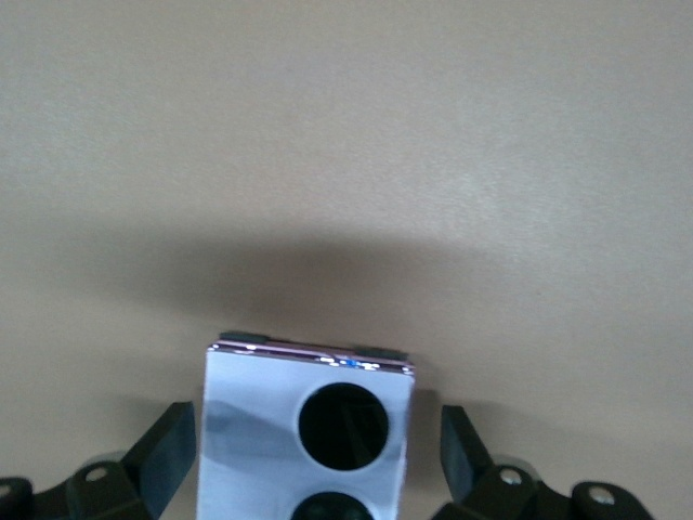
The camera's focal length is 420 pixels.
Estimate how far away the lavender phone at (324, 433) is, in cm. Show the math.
True span: about 7.2 cm
Opposite edges: (203, 425), (406, 439)
Span in the image = sqrt((406 - 203)^2 + (439 - 425)^2) = 203 px
Distance from the camera = focal length * true span / span in the image = 420 * 7.2 / 203 = 14.9 cm
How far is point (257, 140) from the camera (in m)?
0.16
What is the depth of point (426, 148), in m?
0.15
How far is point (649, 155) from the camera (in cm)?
15.0
